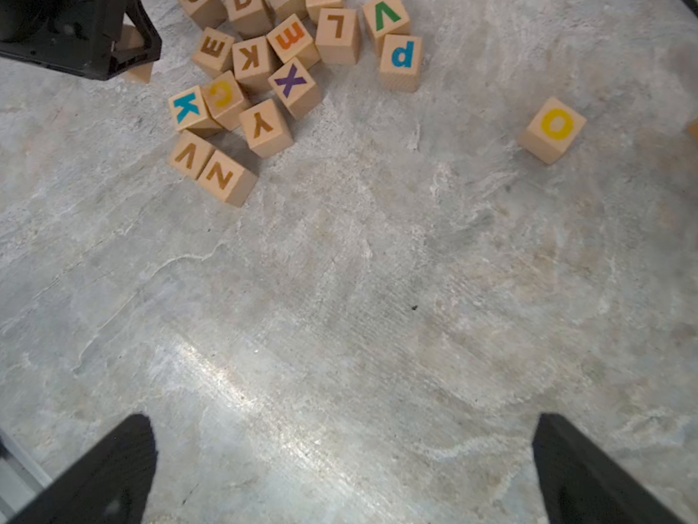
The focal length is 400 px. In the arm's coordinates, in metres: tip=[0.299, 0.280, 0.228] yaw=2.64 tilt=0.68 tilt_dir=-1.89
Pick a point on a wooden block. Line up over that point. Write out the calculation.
Wooden block: at (548, 136)
Spot straight below the gripper: (392, 340)
Gap right in the image ≈ 0.112 m
Gap up in the image ≈ 0.133 m
Image right, in the arm's axes = (cos(yaw), sin(yaw)) = (cos(2.64), sin(2.64)) = (-0.877, 0.481)
Image up, in the arm's axes = (-sin(yaw), cos(yaw)) = (-0.481, -0.877)
Move = gap right × image right + gap up × image up = 0.112 × (-0.877, 0.481) + 0.133 × (-0.481, -0.877) = (-0.162, -0.063) m
Goal = tip + move = (0.299, 0.280) + (-0.162, -0.063) = (0.137, 0.217) m
Length of the move = √((-0.162)² + (-0.063)²) = 0.174 m
Lined up already (within 0.02 m)? 0.174 ≥ 0.02, so no
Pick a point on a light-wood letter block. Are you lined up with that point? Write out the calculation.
Light-wood letter block: at (295, 87)
Spot straight below the gripper: (392, 340)
Gap right in the image ≈ -0.073 m
Gap up in the image ≈ 0.181 m
Image right, in the arm's axes = (cos(yaw), sin(yaw)) = (cos(2.64), sin(2.64)) = (-0.877, 0.481)
Image up, in the arm's axes = (-sin(yaw), cos(yaw)) = (-0.481, -0.877)
Move = gap right × image right + gap up × image up = -0.073 × (-0.877, 0.481) + 0.181 × (-0.481, -0.877) = (-0.023, -0.194) m
Goal = tip + move = (0.299, 0.280) + (-0.023, -0.194) = (0.276, 0.086) m
Length of the move = √((-0.023)² + (-0.194)²) = 0.195 m
Lined up (within 0.02 m)? 0.195 ≥ 0.02, so no
